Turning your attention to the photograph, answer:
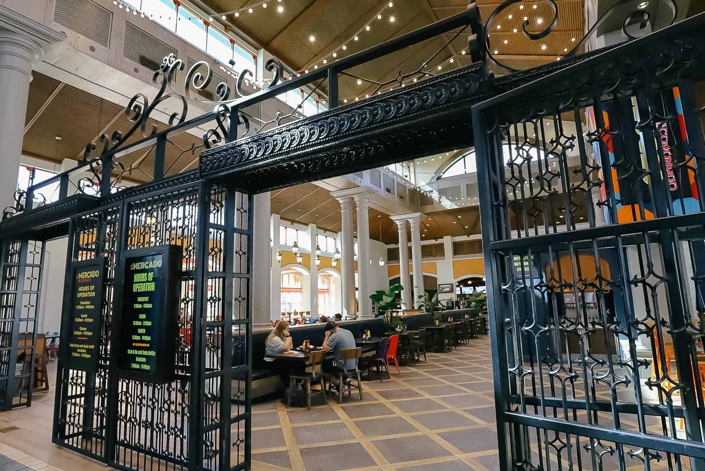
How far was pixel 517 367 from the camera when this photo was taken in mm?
1793

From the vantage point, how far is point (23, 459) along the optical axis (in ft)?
11.3

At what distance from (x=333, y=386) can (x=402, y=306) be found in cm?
1140

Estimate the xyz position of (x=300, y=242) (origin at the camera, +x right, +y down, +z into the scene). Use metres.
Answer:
(-2.46, 0.35, 19.41)

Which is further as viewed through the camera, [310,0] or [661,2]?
[310,0]

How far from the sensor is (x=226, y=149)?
125 inches

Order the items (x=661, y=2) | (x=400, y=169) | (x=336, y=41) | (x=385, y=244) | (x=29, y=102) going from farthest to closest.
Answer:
(x=385, y=244) > (x=400, y=169) > (x=336, y=41) > (x=29, y=102) > (x=661, y=2)

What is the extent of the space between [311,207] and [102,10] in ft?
37.5

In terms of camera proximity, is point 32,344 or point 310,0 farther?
point 310,0

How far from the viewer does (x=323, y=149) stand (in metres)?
2.63

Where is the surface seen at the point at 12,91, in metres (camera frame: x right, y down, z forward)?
(-4.40, -1.86, 5.22)

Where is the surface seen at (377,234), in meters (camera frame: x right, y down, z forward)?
(1.47, -0.05, 24.42)

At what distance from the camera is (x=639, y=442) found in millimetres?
1481

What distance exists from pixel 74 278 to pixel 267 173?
2347 mm

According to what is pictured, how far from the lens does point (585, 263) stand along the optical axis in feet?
30.2

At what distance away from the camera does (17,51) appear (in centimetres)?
535

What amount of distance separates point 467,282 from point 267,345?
1905 cm

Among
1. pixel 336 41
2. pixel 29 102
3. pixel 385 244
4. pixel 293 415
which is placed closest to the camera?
pixel 293 415

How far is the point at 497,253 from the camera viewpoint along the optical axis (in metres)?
1.93

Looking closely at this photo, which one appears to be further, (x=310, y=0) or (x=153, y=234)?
(x=310, y=0)

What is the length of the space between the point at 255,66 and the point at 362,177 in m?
4.41

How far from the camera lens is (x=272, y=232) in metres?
16.3

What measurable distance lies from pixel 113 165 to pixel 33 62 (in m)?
3.04
